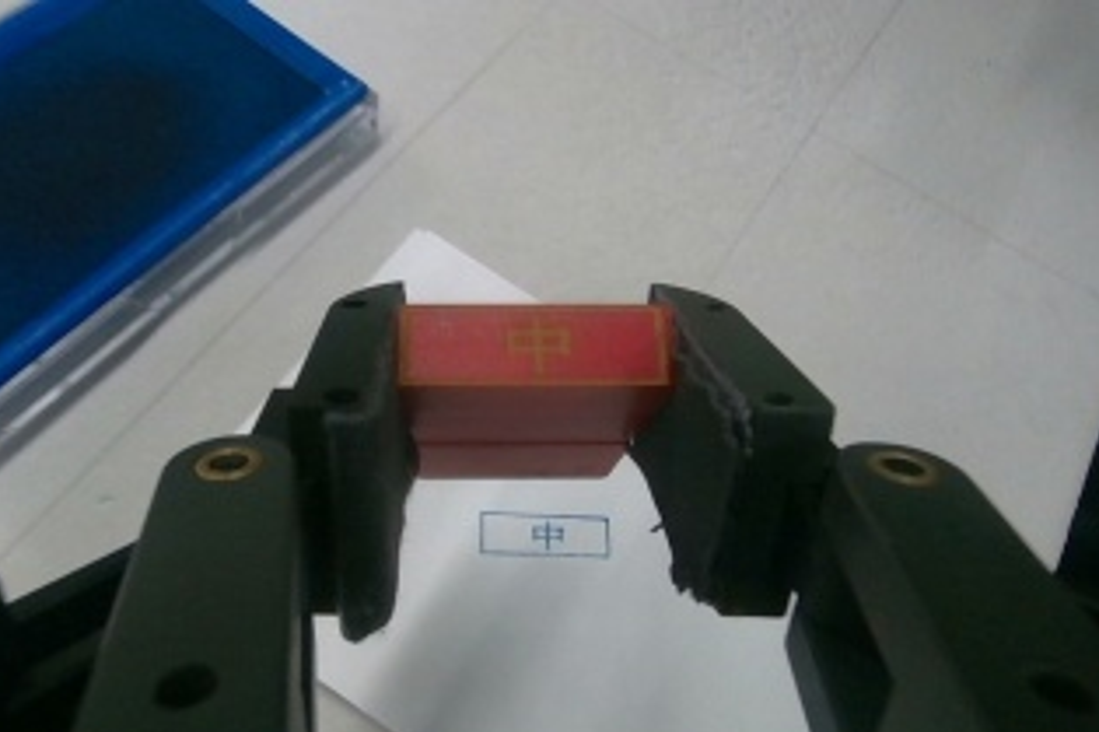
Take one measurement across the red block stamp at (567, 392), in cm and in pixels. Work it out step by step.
Actual span ≈ 2.9 cm
Endpoints: (407, 392), (666, 392)
Span in pixels = 666 − 407 = 259 px
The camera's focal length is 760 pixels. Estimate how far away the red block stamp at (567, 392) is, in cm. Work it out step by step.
Depth = focal length × actual span / span in pixels = 760 × 2.9 / 259 = 8.5 cm
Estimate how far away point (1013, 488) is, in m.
0.19
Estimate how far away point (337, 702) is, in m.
0.16
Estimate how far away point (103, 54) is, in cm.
19.8
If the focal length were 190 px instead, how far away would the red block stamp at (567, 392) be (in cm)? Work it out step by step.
Depth = focal length × actual span / span in pixels = 190 × 2.9 / 259 = 2.1 cm
